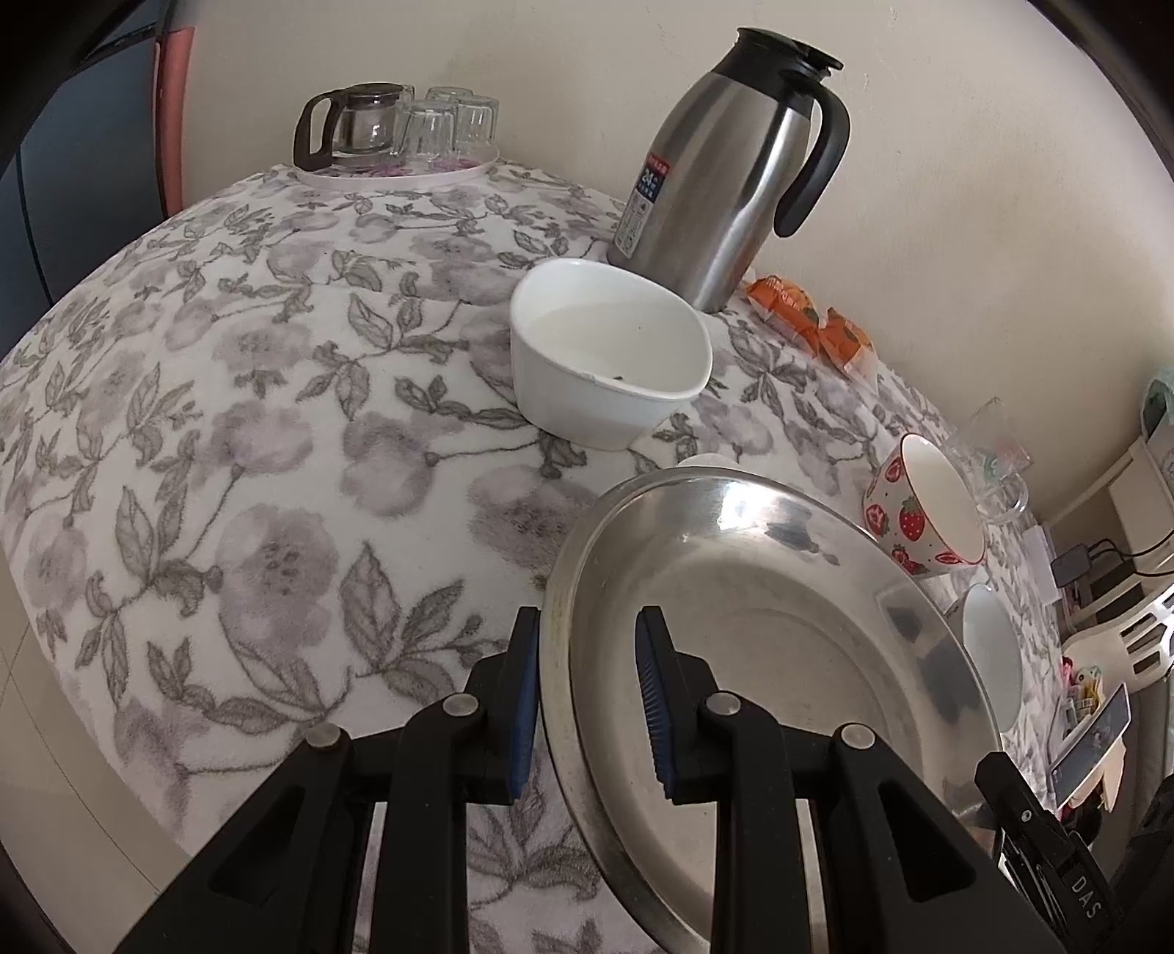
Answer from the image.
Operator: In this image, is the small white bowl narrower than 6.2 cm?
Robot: no
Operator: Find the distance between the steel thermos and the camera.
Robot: approx. 27.0 cm
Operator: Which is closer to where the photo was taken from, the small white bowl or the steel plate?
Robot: the steel plate
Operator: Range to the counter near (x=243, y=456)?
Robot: approx. 18.4 cm
